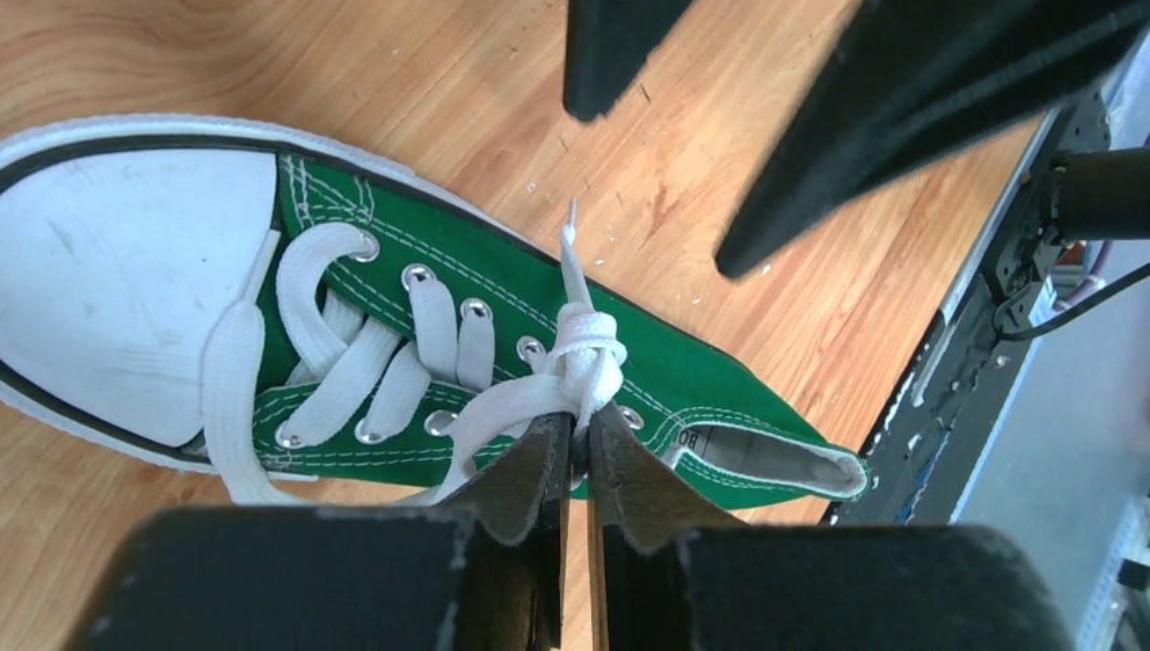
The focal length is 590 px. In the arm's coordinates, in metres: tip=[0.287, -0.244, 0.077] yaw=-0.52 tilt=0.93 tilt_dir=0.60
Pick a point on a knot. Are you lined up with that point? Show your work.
Knot: pixel (589, 353)
Spot straight below the gripper: (480, 365)
Error right in the image: about -0.012 m, ignoring height (the point only appears right of the landing spot because of the viewpoint)
Error up in the image: about 0.015 m
Image right, in the arm's axes = (cos(yaw), sin(yaw)) = (cos(-0.52), sin(-0.52)) = (0.868, -0.497)
Image up, in the arm's axes = (-sin(yaw), cos(yaw)) = (0.497, 0.868)
Move = error right * image right + error up * image up = -0.012 * (0.868, -0.497) + 0.015 * (0.497, 0.868) = (-0.003, 0.019) m
New position = tip + move = (0.287, -0.244) + (-0.003, 0.019) = (0.284, -0.225) m
Length of the move = sqrt((-0.003)^2 + 0.019^2) = 0.019 m
Lined up (within 0.02 m)? 0.019 < 0.02, so yes
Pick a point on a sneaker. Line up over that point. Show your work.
Sneaker: pixel (281, 318)
Spot straight below the gripper: (480, 365)
Error right in the image: about -0.066 m
Error up in the image: about 0.021 m
Image right, in the arm's axes = (cos(yaw), sin(yaw)) = (cos(-0.52), sin(-0.52)) = (0.868, -0.497)
Image up, in the arm's axes = (-sin(yaw), cos(yaw)) = (0.497, 0.868)
Move = error right * image right + error up * image up = -0.066 * (0.868, -0.497) + 0.021 * (0.497, 0.868) = (-0.047, 0.051) m
New position = tip + move = (0.287, -0.244) + (-0.047, 0.051) = (0.240, -0.193) m
Length of the move = sqrt((-0.047)^2 + 0.051^2) = 0.069 m
Lined up before moving (within 0.02 m)? 0.069 >= 0.02, so no
